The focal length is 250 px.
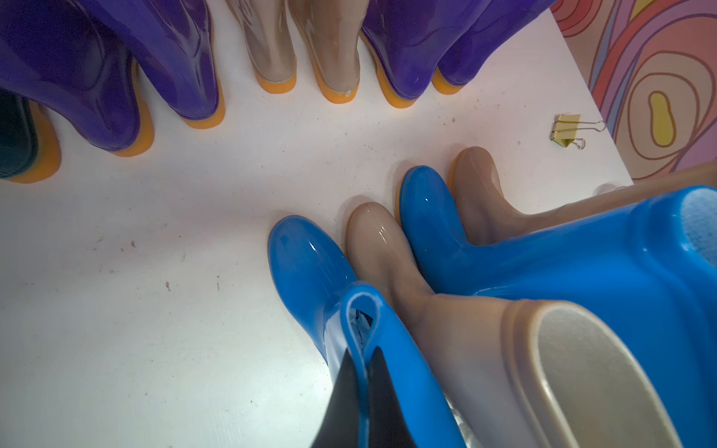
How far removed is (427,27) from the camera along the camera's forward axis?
0.281 metres

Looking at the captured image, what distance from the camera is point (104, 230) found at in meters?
0.300

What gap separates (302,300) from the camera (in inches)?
11.43

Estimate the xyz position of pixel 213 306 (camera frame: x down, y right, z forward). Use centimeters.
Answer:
(10.0, -18.1, 30.9)

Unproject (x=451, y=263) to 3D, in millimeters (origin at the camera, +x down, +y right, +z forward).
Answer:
(45, 102, 279)

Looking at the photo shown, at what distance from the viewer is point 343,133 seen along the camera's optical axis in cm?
38.2

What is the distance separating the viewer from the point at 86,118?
24.1cm

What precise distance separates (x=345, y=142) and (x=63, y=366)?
412 millimetres

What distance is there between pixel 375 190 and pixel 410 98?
0.471ft

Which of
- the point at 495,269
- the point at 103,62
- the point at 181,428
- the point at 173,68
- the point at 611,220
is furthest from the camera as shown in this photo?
the point at 181,428

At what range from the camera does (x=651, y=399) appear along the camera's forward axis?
94mm

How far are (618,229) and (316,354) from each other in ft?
1.028

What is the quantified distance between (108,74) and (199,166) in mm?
117

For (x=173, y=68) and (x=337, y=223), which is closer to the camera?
(x=173, y=68)

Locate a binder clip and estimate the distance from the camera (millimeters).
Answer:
(566, 130), 451 millimeters

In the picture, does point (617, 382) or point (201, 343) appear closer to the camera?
point (617, 382)

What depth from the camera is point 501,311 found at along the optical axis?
11.2 cm

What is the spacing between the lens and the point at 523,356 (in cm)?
9.4
